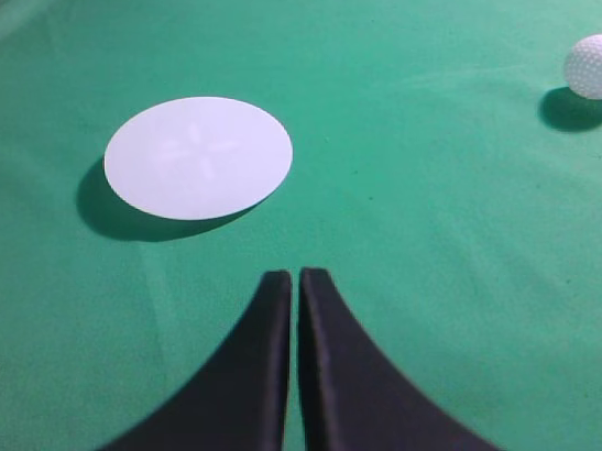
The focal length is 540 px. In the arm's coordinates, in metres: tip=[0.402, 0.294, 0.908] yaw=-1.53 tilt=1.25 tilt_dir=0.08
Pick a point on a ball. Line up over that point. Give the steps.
Ball: at (601, 65)
Going straight down, the gripper lands: below the image
Gap right in the image ~ 0.176 m
Gap up in the image ~ 0.222 m
Image right, in the arm's axes = (cos(yaw), sin(yaw)) = (cos(-1.53), sin(-1.53)) = (0.041, -0.999)
Image up, in the arm's axes = (-sin(yaw), cos(yaw)) = (0.999, 0.041)
Move = gap right * image right + gap up * image up = 0.176 * (0.041, -0.999) + 0.222 * (0.999, 0.041) = (0.229, -0.167) m
Goal = tip + move = (0.402, 0.294) + (0.229, -0.167) = (0.631, 0.127) m
Distance to move = sqrt(0.229**2 + (-0.167)**2) = 0.283 m
Lined up before moving (within 0.02 m)? 0.283 >= 0.02, so no
